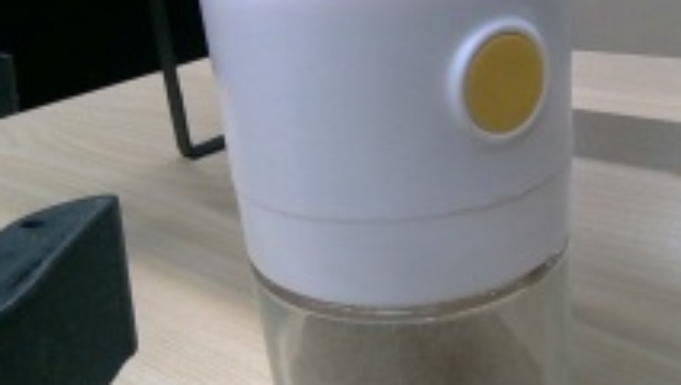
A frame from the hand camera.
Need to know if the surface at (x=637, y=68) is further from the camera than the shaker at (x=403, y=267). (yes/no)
yes
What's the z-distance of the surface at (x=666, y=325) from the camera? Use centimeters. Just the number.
24
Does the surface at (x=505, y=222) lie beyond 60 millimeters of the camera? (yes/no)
yes
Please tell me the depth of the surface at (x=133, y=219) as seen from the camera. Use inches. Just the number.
15
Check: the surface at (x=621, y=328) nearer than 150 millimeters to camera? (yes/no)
no
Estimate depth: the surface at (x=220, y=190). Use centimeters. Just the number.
39
